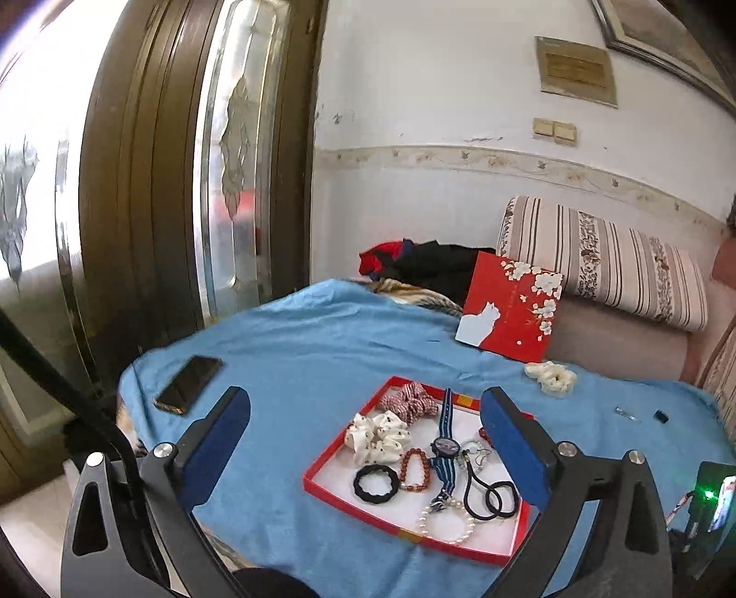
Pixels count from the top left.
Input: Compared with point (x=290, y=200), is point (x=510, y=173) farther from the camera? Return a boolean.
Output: false
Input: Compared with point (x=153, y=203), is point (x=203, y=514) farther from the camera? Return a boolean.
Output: false
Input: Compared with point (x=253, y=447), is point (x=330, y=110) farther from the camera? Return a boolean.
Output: true
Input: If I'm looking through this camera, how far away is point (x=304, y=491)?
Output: Maybe 10.9 inches.
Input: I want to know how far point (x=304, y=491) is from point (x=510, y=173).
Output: 42.3 inches or so.
